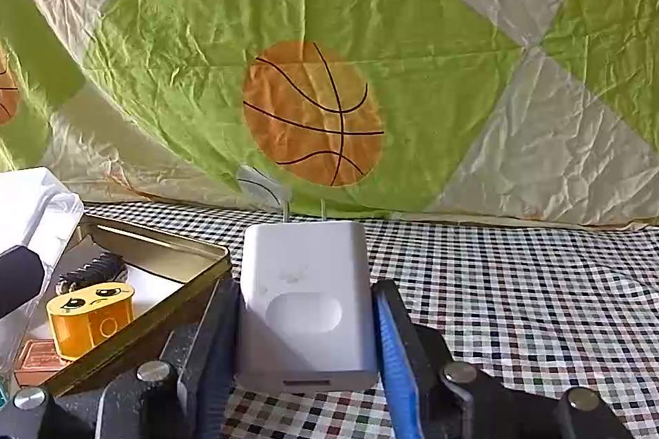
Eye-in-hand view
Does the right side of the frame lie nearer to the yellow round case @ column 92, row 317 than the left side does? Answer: no
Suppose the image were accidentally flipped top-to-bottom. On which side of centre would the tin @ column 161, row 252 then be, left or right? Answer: left
